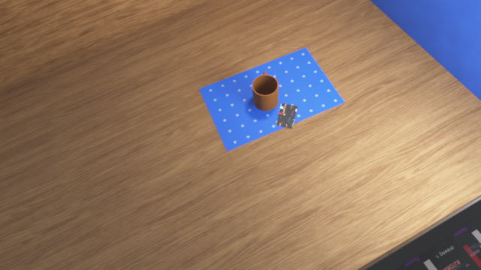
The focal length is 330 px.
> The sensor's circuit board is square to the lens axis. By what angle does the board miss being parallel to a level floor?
~29°
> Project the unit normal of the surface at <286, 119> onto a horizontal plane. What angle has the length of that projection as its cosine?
~90°
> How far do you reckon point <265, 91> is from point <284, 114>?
~106 millimetres
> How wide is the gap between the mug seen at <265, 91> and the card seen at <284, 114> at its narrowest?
~11 millimetres
